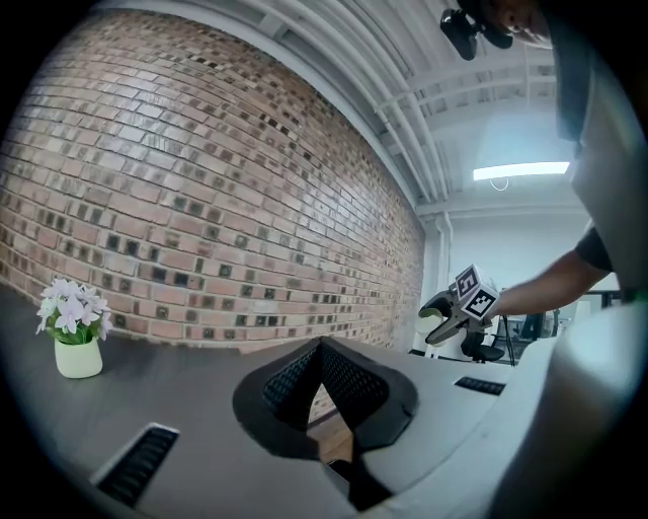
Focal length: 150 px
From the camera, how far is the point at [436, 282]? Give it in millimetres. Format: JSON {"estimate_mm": 2388}
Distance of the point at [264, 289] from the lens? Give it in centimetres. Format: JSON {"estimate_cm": 60.6}
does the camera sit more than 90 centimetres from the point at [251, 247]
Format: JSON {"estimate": false}
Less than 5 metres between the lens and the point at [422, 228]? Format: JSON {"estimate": true}
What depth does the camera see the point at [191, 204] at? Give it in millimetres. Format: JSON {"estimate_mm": 411}
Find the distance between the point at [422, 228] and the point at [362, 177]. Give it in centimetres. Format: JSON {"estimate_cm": 212.2}
